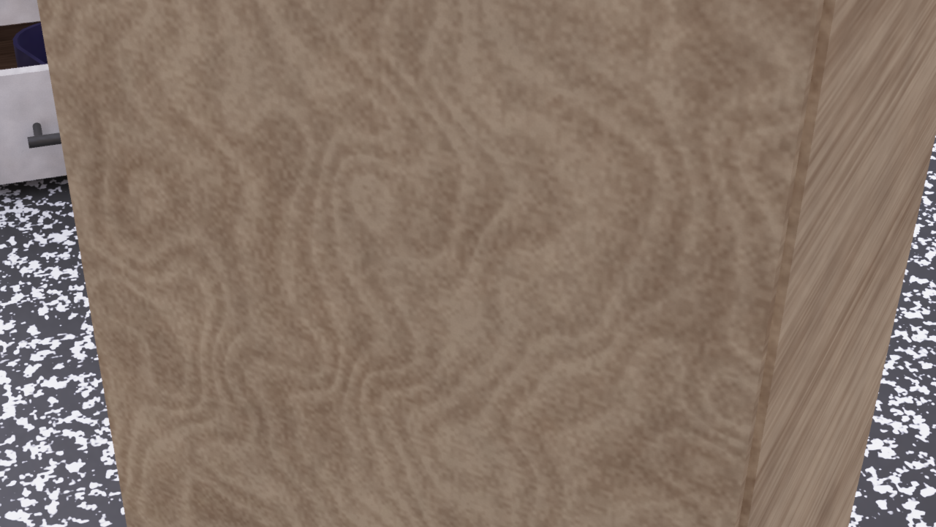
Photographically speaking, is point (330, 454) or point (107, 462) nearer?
point (330, 454)

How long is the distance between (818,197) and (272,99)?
0.21m

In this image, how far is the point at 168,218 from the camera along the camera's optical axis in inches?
24.59

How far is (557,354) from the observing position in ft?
1.83

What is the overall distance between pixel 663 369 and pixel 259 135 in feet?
0.59

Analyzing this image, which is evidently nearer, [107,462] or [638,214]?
[638,214]

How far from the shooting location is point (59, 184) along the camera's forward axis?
1.47 m

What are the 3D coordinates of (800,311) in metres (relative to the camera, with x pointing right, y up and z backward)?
(0.122, -0.018, -0.535)

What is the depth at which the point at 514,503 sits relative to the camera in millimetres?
612

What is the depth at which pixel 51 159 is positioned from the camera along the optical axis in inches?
56.51

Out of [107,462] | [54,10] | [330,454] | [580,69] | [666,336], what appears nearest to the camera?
[580,69]

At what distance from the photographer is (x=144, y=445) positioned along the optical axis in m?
0.72

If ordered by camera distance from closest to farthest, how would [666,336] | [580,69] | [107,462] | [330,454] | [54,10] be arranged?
[580,69] → [666,336] → [54,10] → [330,454] → [107,462]

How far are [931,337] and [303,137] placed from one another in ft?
2.83

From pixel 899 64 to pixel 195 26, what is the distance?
0.28 meters

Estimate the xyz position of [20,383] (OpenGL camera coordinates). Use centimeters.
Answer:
(-37.2, -9.9, -121.5)

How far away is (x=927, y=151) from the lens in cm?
74.0

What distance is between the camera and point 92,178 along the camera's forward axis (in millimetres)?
635

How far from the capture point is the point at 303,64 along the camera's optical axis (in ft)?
1.78

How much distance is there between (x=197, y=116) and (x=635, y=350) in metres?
0.20

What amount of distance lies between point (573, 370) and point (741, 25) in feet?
0.53

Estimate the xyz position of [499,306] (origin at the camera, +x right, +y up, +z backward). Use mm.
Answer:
(12, -16, -559)
